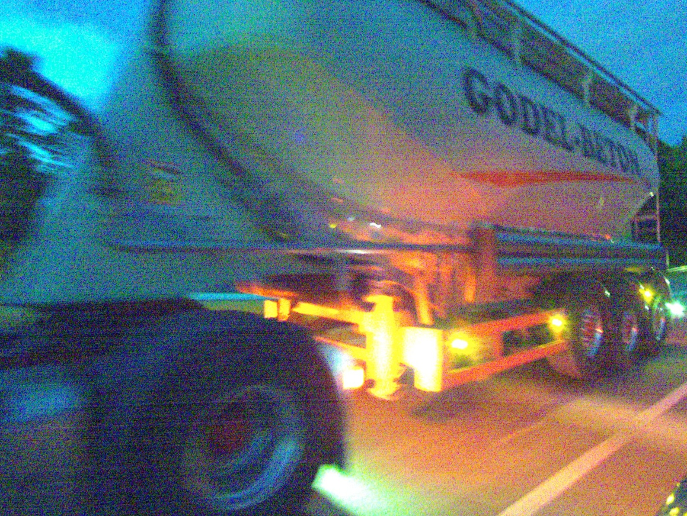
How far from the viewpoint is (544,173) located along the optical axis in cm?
411

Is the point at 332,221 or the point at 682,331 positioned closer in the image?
the point at 332,221

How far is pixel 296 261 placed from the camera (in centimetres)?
313

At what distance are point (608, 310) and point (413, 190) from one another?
11.3ft

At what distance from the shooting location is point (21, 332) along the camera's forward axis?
2877 mm

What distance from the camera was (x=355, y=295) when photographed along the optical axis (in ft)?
11.9

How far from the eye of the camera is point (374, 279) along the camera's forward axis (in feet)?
10.3

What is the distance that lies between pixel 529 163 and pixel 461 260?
1.07 meters

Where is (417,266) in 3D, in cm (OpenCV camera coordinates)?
(65, 7, 373)

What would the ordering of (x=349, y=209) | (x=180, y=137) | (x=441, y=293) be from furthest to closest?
(x=441, y=293), (x=349, y=209), (x=180, y=137)

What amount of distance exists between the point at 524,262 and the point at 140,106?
3267 mm

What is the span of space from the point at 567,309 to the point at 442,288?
1.50m

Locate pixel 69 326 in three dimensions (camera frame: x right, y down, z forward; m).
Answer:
(-1.91, 0.46, 3.09)

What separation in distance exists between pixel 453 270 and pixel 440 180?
1012mm

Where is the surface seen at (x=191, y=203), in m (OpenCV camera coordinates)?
(-0.90, -0.32, 2.60)

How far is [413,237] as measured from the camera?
3547 mm

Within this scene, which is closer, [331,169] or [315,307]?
[331,169]

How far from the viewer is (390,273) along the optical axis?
11.3 feet

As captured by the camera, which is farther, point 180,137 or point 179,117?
point 180,137

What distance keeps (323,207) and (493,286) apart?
2362mm

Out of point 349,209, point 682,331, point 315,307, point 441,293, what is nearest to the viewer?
point 349,209

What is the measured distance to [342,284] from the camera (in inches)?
147

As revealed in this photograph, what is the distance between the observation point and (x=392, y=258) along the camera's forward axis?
3.56 meters
